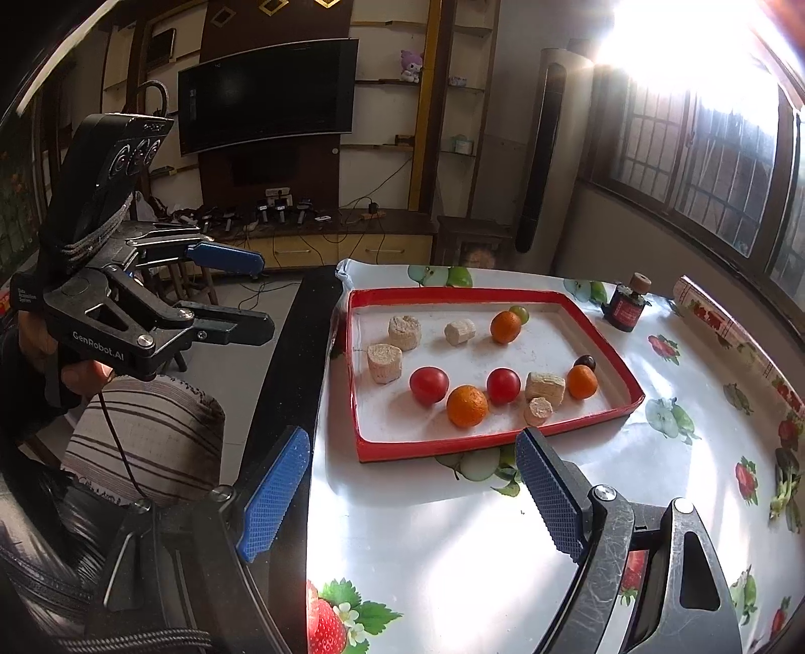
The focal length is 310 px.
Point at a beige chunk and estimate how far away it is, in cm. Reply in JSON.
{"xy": [384, 357], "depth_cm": 27.2}
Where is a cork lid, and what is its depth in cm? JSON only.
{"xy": [641, 282], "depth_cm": 36.1}
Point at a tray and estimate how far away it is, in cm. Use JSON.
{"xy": [392, 425], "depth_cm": 25.3}
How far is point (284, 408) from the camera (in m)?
0.249
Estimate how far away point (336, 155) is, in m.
1.759
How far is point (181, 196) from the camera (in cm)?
169.6
